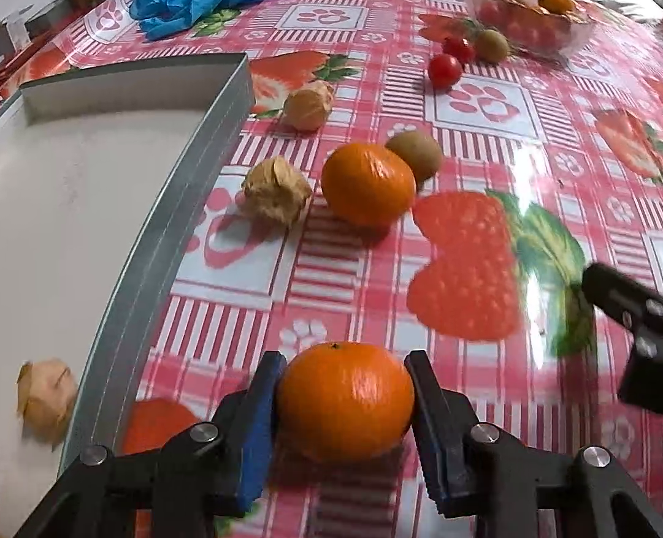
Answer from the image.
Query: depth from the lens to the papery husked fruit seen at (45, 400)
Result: 96 millimeters
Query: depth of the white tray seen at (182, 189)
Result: 142 millimeters
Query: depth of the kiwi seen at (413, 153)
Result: 156 millimeters
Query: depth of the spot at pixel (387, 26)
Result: 272 millimeters
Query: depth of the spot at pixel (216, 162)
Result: 171 millimeters
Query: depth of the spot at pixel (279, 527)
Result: 101 millimeters
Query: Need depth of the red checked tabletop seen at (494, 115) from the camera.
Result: 203 millimeters
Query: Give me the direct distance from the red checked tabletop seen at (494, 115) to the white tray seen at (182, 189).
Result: 182 millimeters
